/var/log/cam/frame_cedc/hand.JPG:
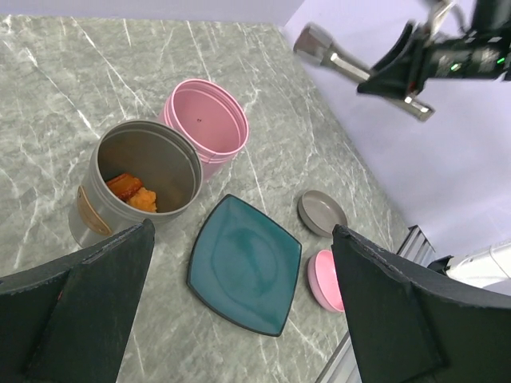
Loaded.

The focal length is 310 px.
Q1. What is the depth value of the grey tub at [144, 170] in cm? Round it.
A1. approx. 38 cm

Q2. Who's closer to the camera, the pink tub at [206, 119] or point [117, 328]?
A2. point [117, 328]

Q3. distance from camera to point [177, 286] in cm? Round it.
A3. approx. 42 cm

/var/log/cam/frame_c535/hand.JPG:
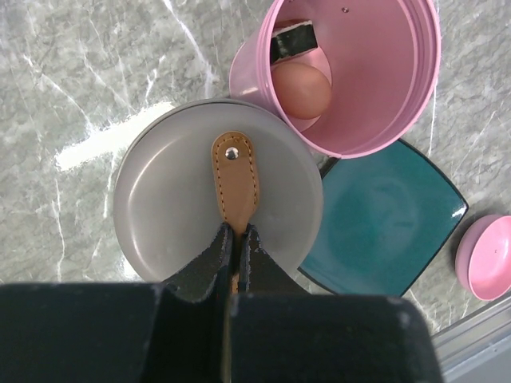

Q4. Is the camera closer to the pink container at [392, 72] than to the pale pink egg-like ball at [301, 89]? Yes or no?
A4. yes

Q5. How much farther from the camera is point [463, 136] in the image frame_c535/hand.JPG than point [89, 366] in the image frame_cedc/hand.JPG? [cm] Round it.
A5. 28 cm

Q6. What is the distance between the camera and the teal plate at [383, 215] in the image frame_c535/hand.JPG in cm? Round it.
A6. approx. 36 cm

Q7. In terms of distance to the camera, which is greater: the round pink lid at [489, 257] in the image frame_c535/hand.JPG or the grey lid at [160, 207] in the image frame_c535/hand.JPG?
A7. the round pink lid

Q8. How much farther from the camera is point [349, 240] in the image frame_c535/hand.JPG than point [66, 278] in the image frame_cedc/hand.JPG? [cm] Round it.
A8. 27 cm

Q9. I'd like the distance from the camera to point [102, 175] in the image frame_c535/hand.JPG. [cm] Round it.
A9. approx. 30 cm

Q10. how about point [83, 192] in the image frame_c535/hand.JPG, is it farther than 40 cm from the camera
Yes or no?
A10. no

